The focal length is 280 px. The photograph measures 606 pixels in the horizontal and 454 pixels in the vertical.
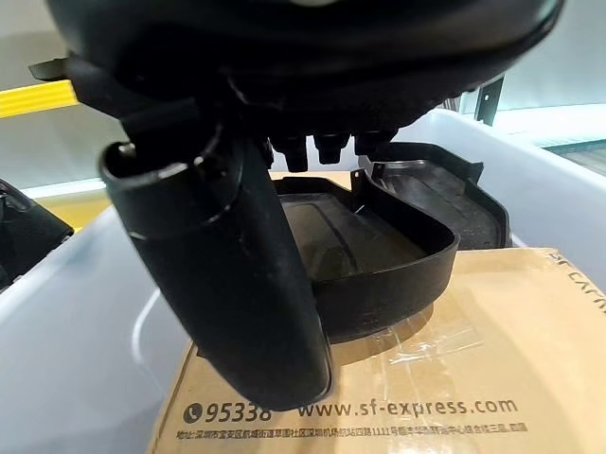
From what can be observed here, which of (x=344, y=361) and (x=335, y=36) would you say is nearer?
(x=335, y=36)

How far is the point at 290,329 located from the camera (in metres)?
0.072

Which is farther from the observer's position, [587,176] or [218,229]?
[587,176]

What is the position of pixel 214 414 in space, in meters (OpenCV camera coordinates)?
(-0.044, 0.092, 0.147)

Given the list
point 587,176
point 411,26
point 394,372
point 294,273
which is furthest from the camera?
point 587,176

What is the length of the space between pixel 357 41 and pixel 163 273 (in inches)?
2.14

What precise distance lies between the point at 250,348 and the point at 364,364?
114 millimetres

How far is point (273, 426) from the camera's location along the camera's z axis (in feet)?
0.453

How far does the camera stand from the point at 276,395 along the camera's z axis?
8.1cm

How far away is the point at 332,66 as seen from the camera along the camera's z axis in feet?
0.157

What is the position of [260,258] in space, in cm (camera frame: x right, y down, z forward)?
(-0.9, 0.5, 6.2)

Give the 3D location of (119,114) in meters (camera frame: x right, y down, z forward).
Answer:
(-0.033, -0.022, 0.053)

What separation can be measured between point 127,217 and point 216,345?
3.5 centimetres

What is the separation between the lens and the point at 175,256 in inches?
2.17

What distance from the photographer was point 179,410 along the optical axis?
0.500ft

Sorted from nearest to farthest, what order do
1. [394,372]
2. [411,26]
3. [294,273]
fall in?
1. [411,26]
2. [294,273]
3. [394,372]

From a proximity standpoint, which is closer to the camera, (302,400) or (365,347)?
(302,400)

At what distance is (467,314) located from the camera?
18.8 centimetres

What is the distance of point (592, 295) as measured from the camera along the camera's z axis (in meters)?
0.187

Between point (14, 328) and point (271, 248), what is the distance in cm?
22.4

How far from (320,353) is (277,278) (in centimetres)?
3.3

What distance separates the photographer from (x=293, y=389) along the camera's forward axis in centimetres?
8.2

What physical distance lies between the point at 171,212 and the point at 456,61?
0.055 meters
